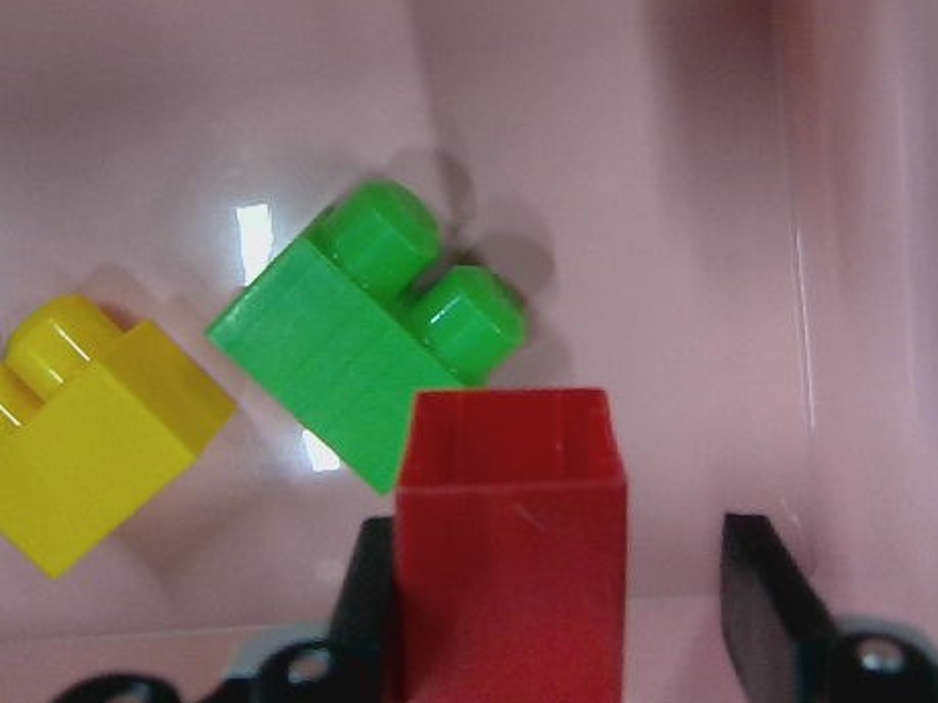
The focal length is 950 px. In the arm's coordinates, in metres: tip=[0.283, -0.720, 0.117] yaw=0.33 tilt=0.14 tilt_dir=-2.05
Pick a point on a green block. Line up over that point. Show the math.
Green block: at (338, 332)
Spot straight below the gripper: (564, 567)
Error right in the picture ≈ -0.059 m
Error up in the picture ≈ 0.016 m
Picture right, in the arm's axes = (cos(yaw), sin(yaw)) = (cos(0.33), sin(0.33)) = (0.946, 0.324)
Picture up, in the arm's axes = (-sin(yaw), cos(yaw)) = (-0.324, 0.946)
Move = error right × picture right + error up × picture up = -0.059 × (0.946, 0.324) + 0.016 × (-0.324, 0.946) = (-0.061, -0.004) m
Target = tip + move = (0.283, -0.720) + (-0.061, -0.004) = (0.222, -0.724) m
Distance to move = √((-0.061)² + (-0.004)²) = 0.061 m
Lined up before the move (within 0.02 m)? 0.061 ≥ 0.02, so no
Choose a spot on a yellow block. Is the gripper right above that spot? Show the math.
Yellow block: at (92, 413)
Spot straight below the gripper: (564, 567)
Error right in the picture ≈ -0.128 m
Error up in the picture ≈ -0.008 m (measured in the arm's xy plane; from this camera angle, the point appears above the landing spot)
Picture right, in the arm's axes = (cos(yaw), sin(yaw)) = (cos(0.33), sin(0.33)) = (0.946, 0.324)
Picture up, in the arm's axes = (-sin(yaw), cos(yaw)) = (-0.324, 0.946)
Move = error right × picture right + error up × picture up = -0.128 × (0.946, 0.324) + (-0.008) × (-0.324, 0.946) = (-0.118, -0.049) m
Target = tip + move = (0.283, -0.720) + (-0.118, -0.049) = (0.165, -0.769) m
Distance to move = √((-0.118)² + (-0.049)²) = 0.128 m
Lined up (within 0.02 m)? 0.128 ≥ 0.02, so no
